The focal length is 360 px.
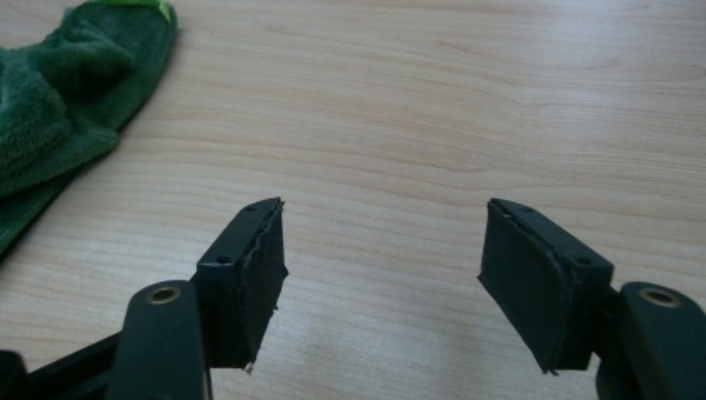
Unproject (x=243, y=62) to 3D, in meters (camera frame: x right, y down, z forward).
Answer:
(-0.066, -0.084, 0.221)

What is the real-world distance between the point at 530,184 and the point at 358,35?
0.141 m

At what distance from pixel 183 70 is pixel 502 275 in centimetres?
21.5

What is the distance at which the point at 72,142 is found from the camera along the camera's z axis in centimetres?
16.7

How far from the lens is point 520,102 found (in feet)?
0.603

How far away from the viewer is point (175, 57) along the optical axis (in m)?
0.229

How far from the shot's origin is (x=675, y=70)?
7.45 inches

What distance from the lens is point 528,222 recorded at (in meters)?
0.083

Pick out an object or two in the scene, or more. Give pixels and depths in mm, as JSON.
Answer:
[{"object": "cloth", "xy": [64, 92], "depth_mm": 169}]

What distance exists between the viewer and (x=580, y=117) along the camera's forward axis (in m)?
0.175

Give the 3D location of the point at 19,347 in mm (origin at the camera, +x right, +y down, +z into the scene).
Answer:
(-121, 54, 131)

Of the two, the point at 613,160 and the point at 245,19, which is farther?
the point at 245,19

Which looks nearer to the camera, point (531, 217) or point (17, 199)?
point (531, 217)

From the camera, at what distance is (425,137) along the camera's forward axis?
0.175m

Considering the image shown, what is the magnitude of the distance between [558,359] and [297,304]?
87 millimetres

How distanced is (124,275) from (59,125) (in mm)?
76

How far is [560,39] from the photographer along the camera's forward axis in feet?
0.695

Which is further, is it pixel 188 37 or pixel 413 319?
pixel 188 37
